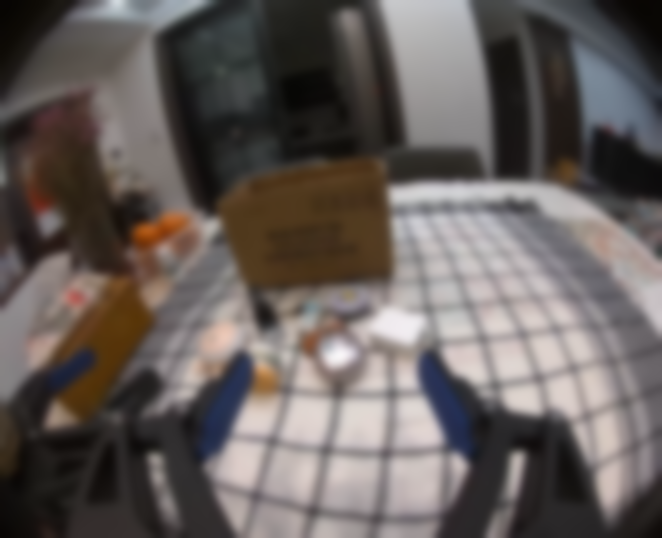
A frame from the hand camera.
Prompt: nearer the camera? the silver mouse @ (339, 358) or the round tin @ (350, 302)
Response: silver mouse

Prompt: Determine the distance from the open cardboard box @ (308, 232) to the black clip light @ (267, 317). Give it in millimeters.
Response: 120

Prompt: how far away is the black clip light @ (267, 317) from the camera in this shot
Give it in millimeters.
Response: 309

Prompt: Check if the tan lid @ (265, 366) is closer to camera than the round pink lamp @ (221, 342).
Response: yes

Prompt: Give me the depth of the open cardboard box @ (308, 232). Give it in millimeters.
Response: 324

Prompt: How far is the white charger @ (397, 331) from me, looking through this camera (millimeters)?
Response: 254

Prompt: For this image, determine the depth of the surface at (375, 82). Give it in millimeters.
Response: 1282

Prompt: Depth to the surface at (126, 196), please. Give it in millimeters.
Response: 1369

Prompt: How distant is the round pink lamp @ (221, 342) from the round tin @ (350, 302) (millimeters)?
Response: 160

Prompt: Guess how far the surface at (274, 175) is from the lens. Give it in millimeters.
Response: 418

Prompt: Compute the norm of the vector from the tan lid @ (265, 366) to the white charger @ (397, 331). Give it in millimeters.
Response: 137

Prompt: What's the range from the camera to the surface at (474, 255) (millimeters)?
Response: 372

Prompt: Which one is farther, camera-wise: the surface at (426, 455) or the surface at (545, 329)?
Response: surface at (545, 329)

